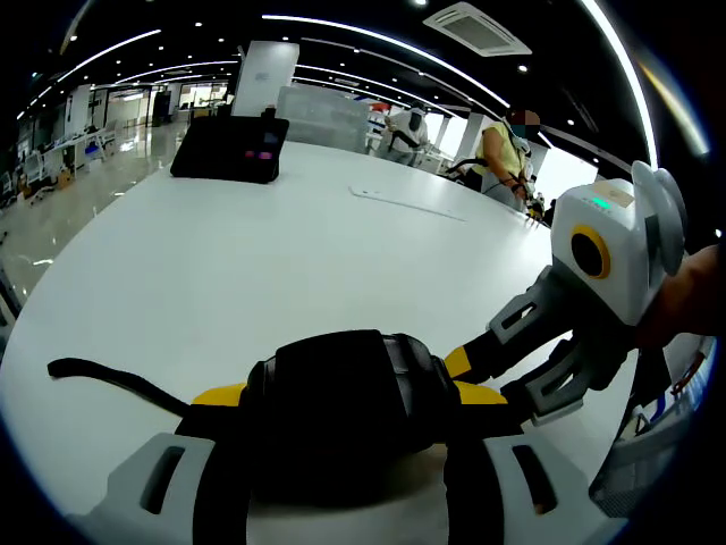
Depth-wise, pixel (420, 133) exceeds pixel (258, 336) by two hundred seventeen centimetres.
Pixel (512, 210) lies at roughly one hundred twenty-one centimetres from the camera.
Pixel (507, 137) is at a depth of one hundred fourteen centimetres.
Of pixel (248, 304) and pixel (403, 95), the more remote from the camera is pixel (403, 95).
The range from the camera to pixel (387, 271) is twenty-eight centimetres.
